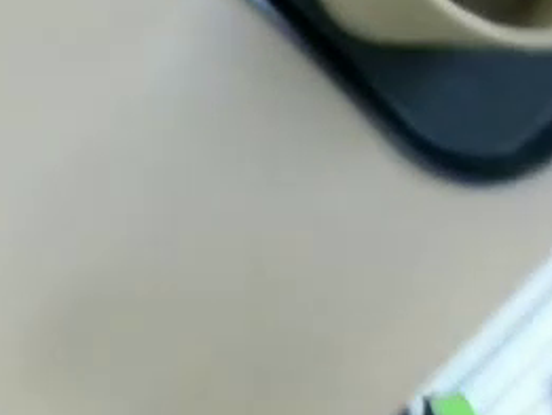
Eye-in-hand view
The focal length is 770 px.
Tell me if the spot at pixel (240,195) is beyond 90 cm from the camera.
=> No.
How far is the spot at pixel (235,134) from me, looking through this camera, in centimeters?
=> 33.8 cm.
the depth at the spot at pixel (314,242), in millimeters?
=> 349 mm.
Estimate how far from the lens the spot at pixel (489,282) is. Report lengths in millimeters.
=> 361 mm.
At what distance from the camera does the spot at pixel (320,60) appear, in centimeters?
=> 33.1 cm.
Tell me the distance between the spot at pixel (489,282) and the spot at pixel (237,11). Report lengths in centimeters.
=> 17.3 cm.
